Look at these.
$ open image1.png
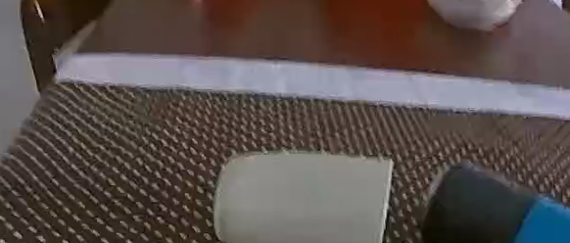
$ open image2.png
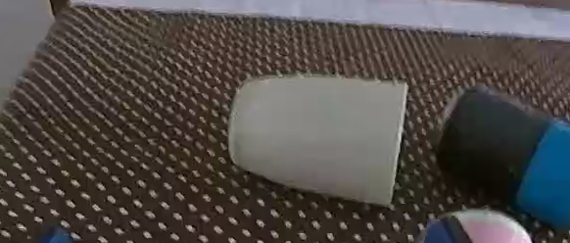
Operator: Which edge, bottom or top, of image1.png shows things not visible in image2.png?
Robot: Top.
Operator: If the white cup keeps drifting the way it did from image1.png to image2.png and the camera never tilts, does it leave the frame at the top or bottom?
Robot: Top.
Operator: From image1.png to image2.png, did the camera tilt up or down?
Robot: Down.
